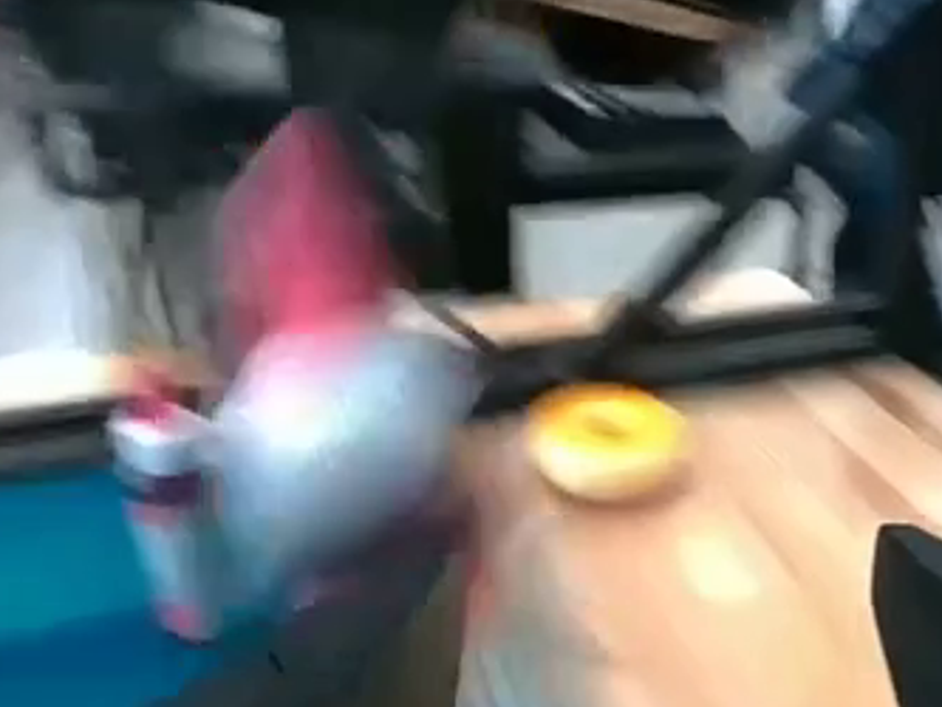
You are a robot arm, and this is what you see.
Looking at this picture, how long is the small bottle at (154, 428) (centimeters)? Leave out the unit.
10.6
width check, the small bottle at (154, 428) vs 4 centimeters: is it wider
No.
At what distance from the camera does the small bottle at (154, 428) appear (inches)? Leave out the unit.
13.6
